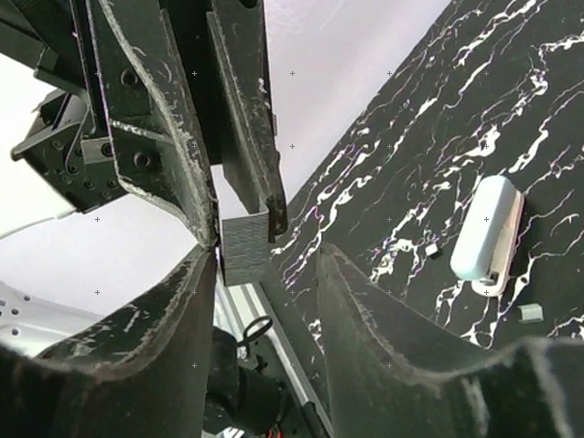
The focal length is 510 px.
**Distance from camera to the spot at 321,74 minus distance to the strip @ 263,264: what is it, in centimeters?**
61.4

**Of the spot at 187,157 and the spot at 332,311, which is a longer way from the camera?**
spot at 187,157

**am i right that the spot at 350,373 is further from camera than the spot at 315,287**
No

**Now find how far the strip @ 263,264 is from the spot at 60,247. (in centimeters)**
70.7

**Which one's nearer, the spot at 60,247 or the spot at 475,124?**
spot at 475,124

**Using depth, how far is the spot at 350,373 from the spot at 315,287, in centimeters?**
57.0

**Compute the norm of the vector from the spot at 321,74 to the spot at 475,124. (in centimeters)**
26.2

